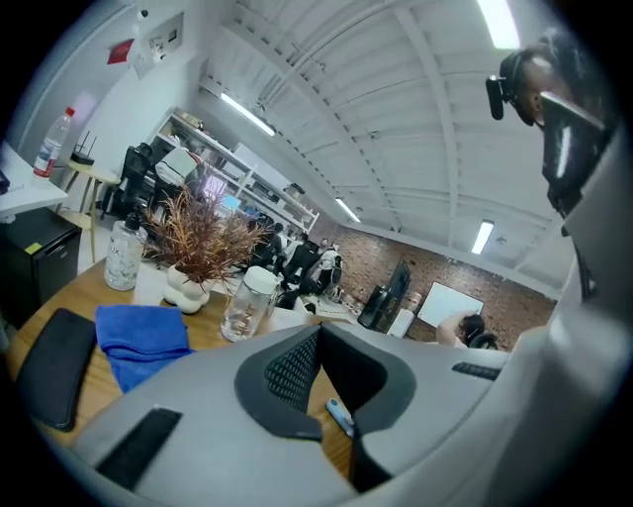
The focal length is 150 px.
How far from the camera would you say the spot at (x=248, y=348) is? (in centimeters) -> Around 6.8 cm.
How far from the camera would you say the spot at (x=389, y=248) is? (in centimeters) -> Around 391.6 cm.
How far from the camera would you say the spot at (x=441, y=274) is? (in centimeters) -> Around 281.1 cm.
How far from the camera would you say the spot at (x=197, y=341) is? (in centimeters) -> Around 20.1 cm.
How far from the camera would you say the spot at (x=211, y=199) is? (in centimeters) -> Around 22.5 cm.
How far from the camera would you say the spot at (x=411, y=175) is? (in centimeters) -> Around 207.9 cm.
